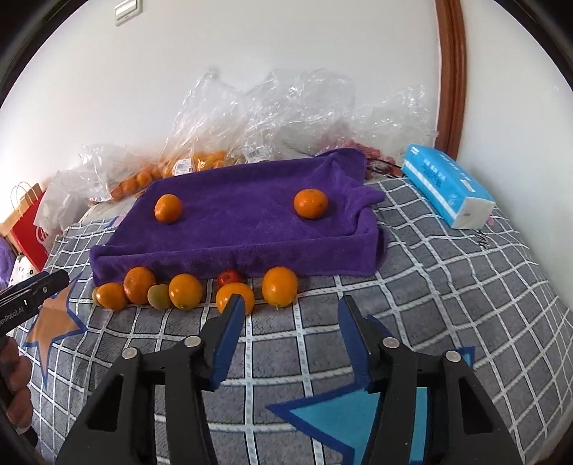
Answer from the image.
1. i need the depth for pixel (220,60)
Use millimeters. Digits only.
340
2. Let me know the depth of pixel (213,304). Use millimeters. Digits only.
196
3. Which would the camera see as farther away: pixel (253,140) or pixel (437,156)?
pixel (253,140)
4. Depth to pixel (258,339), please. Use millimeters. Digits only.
165
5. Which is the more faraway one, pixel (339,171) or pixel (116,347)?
pixel (339,171)
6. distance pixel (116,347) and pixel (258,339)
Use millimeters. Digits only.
148
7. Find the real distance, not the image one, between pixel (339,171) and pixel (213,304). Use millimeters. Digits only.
240
